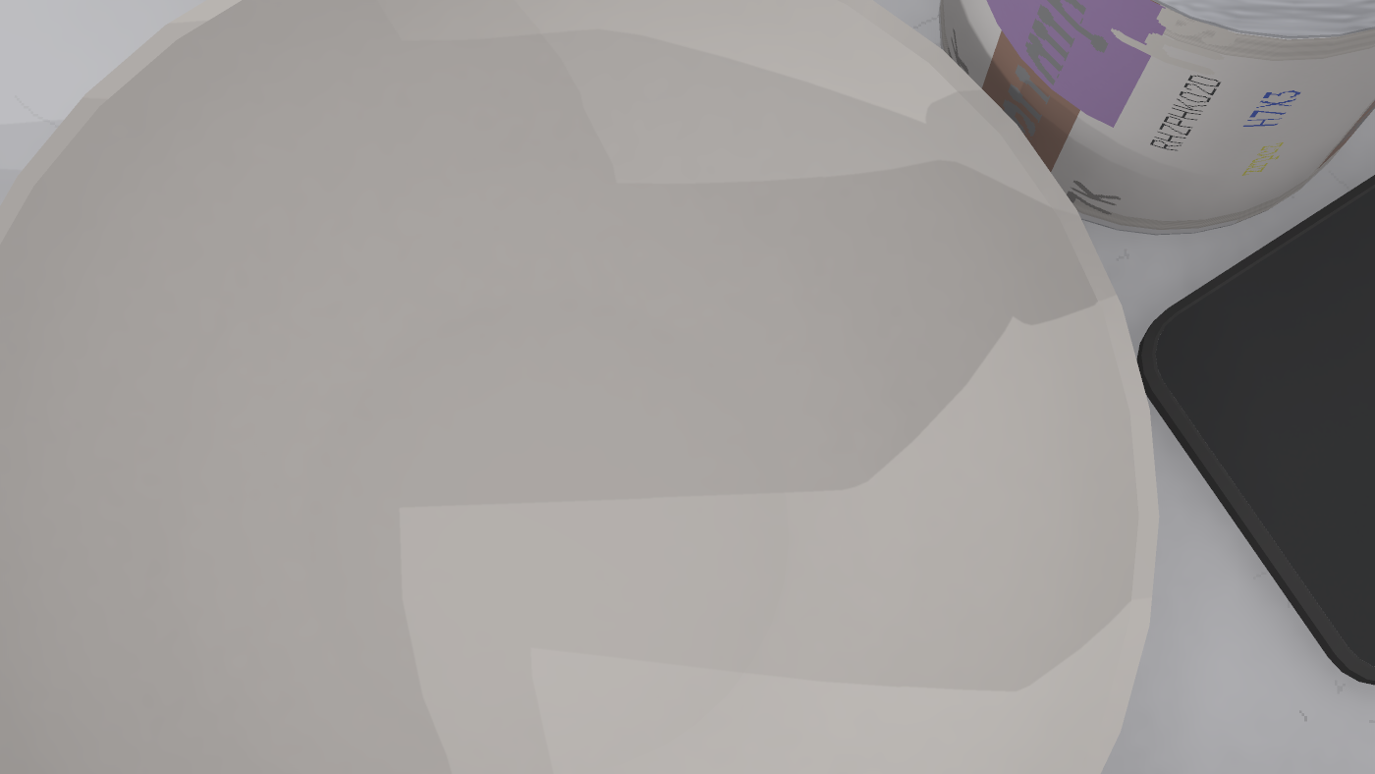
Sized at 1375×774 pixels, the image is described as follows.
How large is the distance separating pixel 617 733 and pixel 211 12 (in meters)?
0.130

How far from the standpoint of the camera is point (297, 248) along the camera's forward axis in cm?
43.1

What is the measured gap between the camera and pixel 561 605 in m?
0.427

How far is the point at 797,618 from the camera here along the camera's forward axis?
16.78 inches

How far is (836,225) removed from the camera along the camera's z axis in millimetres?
427

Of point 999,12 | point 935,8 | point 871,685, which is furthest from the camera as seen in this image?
point 935,8

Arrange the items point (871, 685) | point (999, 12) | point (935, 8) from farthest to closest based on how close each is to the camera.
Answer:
point (935, 8)
point (871, 685)
point (999, 12)

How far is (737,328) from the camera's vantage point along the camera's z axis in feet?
1.428

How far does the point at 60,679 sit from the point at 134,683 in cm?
1.3

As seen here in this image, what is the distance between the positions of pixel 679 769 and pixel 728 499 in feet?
0.146

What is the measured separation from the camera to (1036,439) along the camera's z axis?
410 mm

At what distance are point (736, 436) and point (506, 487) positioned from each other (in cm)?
3.9

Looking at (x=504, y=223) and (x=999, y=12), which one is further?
(x=504, y=223)

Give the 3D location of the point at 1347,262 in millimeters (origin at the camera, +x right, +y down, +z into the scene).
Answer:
(108, -20, 433)

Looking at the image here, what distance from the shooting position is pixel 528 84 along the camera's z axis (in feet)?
1.406

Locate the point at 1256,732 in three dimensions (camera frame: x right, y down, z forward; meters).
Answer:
(0.092, 0.056, 0.427)

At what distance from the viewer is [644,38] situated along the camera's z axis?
0.423 meters

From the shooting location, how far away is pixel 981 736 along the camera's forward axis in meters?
0.403

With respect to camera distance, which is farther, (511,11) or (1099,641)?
(511,11)

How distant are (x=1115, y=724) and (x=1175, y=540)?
57 mm

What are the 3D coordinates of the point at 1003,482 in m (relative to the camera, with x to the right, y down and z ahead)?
(0.050, 0.015, 0.414)

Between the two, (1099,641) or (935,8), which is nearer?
(1099,641)
